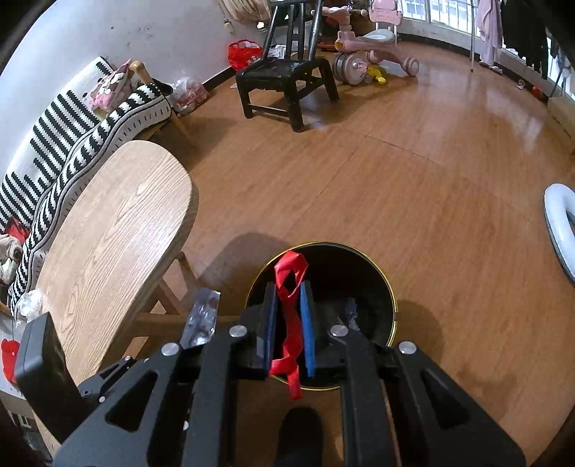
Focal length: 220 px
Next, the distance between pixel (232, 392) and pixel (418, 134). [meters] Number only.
1.052
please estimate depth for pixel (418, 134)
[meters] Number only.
0.772
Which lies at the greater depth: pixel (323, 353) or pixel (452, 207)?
pixel (452, 207)
